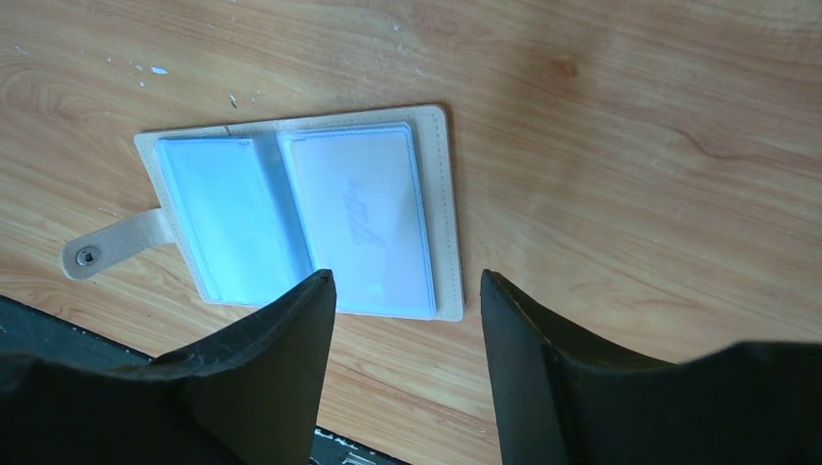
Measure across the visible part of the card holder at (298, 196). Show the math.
Real size ≈ 18.8 cm
Opposite edges: (65, 247), (454, 211)
Apparent size = √((454 - 65)² + (247 - 211)²) = 391 px
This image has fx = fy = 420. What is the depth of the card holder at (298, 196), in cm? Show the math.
Depth = focal length · real size / apparent size = 420 · 18.8 / 391 = 20.2 cm
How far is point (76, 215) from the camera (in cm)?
25.0
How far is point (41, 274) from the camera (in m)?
0.289
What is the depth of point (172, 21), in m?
0.176
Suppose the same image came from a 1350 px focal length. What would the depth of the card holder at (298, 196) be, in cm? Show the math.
Depth = focal length · real size / apparent size = 1350 · 18.8 / 391 = 64.9 cm
